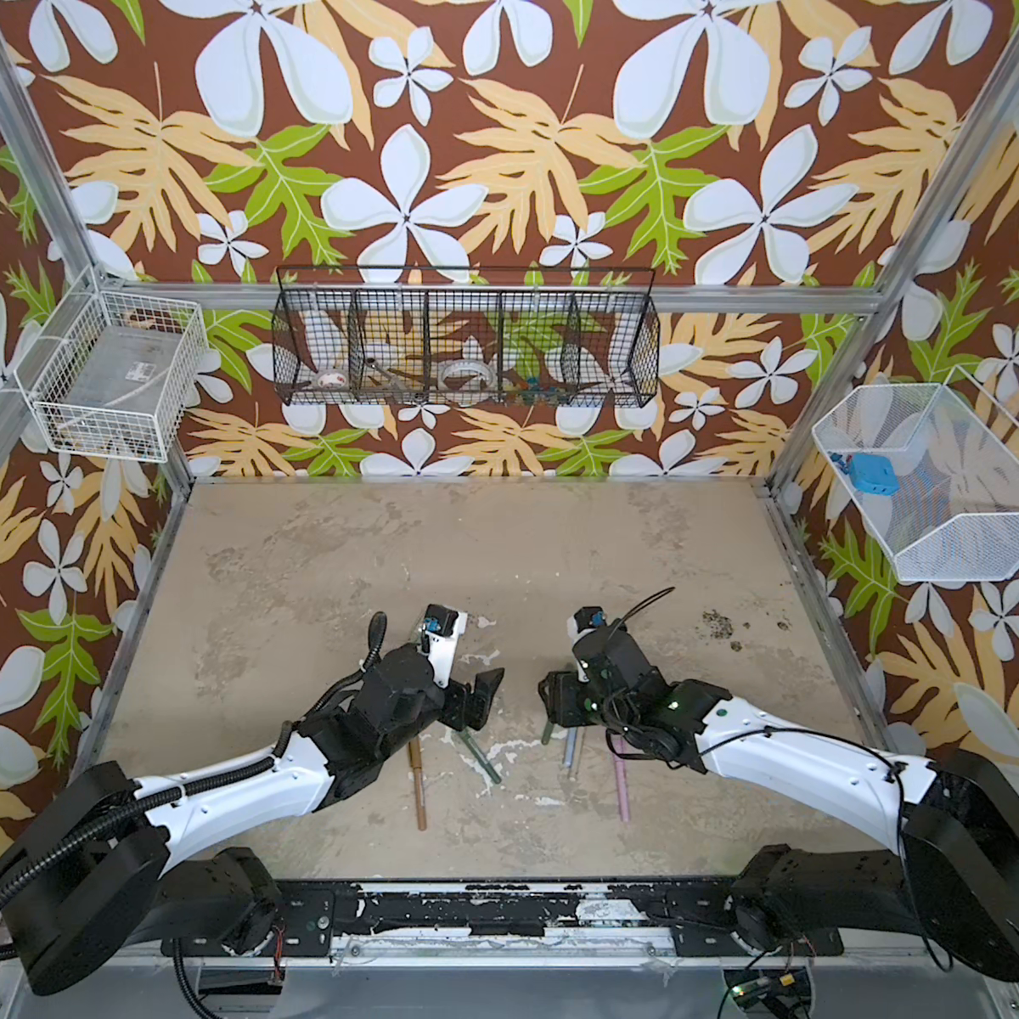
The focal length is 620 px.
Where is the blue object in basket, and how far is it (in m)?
(871, 475), 0.867 m
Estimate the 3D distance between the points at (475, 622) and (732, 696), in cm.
48.2
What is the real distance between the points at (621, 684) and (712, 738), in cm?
11.2
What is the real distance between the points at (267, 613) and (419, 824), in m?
0.424
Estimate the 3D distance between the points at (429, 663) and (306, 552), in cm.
53.3
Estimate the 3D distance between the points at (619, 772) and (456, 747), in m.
0.230
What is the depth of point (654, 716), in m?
0.622
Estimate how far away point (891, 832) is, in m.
0.460
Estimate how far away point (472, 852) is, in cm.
81.2
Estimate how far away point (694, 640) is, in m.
1.007
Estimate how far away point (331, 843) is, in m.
0.818
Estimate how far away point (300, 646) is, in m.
1.000
